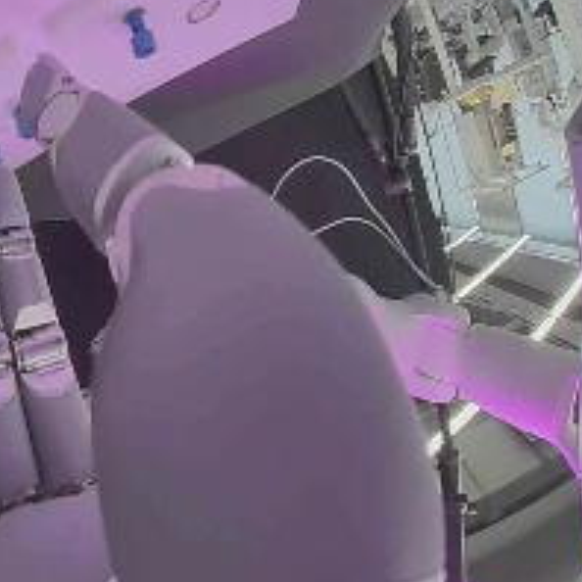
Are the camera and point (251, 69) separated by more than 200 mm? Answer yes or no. yes
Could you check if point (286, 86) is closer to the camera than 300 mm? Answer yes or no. no
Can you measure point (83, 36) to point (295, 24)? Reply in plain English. distance from point (83, 36) to point (295, 24) is roughly 221 mm
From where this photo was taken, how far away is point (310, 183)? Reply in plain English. Relative to the camera, point (310, 183) sits at a depth of 769 mm.
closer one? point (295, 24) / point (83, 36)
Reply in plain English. The nearer to the camera, of point (295, 24) and point (83, 36), is point (83, 36).
